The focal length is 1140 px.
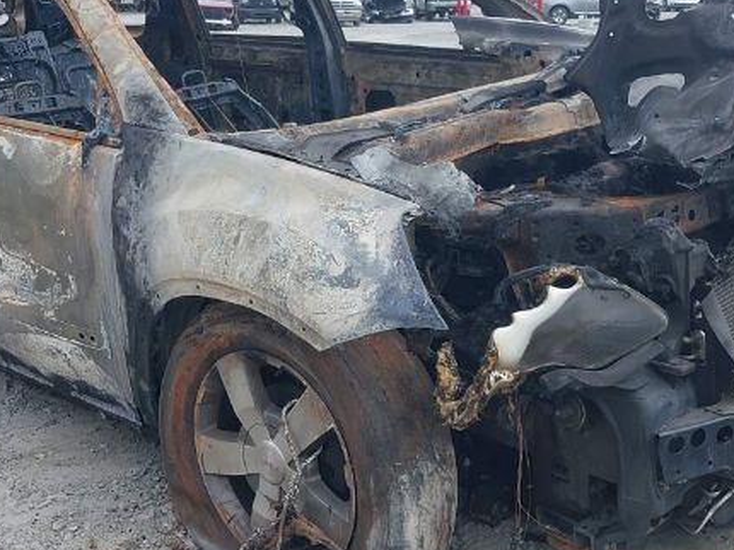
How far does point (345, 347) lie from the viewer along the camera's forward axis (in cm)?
278

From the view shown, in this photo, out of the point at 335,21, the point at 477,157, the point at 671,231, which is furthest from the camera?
the point at 335,21

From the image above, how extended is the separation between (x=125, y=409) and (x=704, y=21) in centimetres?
211

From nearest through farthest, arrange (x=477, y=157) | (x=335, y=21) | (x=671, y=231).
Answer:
(x=671, y=231), (x=477, y=157), (x=335, y=21)

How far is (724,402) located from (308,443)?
1.05 m

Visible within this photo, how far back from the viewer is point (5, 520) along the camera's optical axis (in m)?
3.58

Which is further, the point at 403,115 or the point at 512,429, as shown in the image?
the point at 403,115

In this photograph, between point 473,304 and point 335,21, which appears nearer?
point 473,304

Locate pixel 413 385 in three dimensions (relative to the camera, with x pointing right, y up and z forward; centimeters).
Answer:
(12, -27, 282)

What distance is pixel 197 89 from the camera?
449 cm

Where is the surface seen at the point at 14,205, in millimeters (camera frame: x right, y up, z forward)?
(-1110, 218, 3563)

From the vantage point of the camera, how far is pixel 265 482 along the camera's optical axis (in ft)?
10.1

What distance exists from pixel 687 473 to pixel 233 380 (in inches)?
47.1

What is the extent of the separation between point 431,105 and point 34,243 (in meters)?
1.32

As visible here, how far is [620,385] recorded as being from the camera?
8.72ft

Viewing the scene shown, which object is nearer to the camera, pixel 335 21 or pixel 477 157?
pixel 477 157

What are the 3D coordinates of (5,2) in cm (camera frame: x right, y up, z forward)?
(-182, 137, 568)

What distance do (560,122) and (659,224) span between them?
0.89 m

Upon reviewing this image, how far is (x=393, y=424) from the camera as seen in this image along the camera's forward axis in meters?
2.78

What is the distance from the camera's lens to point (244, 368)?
308cm

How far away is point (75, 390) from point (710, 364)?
1.99 m

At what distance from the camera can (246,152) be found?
301cm

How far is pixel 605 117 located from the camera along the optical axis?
3.60 meters
